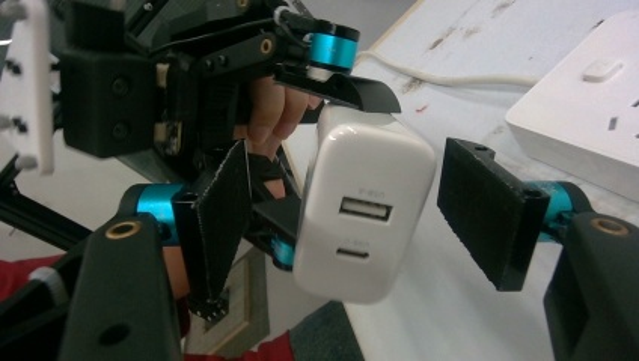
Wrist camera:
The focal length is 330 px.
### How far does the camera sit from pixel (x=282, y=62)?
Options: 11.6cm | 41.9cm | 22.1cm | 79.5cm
11.6cm

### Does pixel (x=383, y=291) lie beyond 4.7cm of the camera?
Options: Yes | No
Yes

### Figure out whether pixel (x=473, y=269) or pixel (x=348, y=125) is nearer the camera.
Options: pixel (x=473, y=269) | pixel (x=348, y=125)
pixel (x=348, y=125)

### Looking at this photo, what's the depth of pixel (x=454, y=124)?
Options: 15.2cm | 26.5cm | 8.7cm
26.5cm

